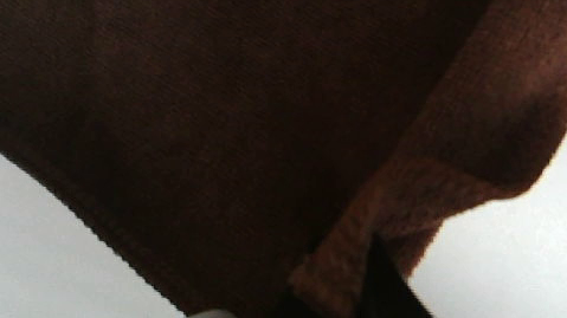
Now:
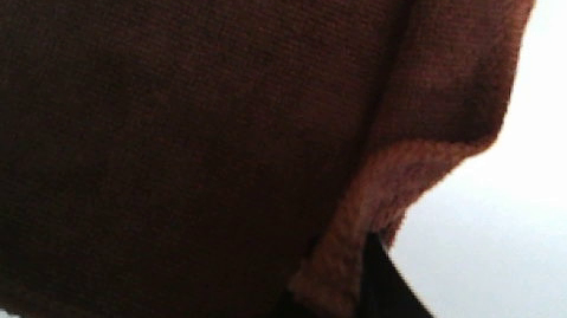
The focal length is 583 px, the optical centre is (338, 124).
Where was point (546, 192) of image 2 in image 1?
out of view
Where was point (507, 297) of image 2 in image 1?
out of view
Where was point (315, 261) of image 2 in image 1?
on the gripper
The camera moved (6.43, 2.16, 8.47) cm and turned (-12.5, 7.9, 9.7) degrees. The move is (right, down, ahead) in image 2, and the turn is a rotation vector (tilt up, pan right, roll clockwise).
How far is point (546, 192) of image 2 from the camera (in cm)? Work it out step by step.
In image 1: out of view, so can't triangulate
Depth ~ 18.1 cm
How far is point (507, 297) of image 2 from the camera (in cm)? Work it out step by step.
In image 1: out of view, so can't triangulate
Depth ~ 19.7 cm
